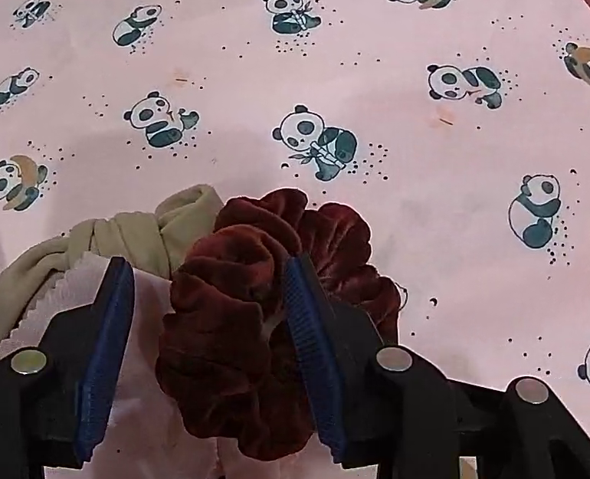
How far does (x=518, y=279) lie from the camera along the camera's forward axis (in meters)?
0.159

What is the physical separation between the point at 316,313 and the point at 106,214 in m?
0.120

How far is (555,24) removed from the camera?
0.206 m

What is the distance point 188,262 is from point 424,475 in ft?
0.249

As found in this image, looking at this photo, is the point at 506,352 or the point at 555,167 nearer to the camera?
the point at 506,352

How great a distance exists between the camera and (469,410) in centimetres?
8.2

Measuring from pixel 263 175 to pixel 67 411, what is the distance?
130 mm

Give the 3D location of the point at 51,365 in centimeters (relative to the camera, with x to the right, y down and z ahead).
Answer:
(-4.2, 2.4, 7.4)

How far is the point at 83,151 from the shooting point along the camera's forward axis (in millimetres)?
198

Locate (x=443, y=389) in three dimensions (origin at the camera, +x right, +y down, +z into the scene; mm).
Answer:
(27, 27, 78)

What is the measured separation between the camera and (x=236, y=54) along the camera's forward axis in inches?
8.39

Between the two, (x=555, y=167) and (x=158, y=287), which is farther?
(x=555, y=167)

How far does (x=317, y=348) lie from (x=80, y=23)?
0.791 ft

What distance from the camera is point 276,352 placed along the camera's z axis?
12.0 centimetres

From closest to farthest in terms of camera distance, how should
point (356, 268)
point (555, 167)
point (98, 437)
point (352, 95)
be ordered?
1. point (98, 437)
2. point (356, 268)
3. point (555, 167)
4. point (352, 95)

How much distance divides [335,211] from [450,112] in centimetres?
8.2

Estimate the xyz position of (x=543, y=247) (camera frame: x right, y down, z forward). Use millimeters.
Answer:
(94, 6, 162)

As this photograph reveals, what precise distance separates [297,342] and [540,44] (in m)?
0.194

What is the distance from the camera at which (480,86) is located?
0.634 ft

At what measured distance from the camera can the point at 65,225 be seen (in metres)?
0.183

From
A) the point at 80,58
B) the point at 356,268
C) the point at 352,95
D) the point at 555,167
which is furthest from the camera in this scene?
the point at 80,58

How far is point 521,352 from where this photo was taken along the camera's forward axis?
14.8 centimetres
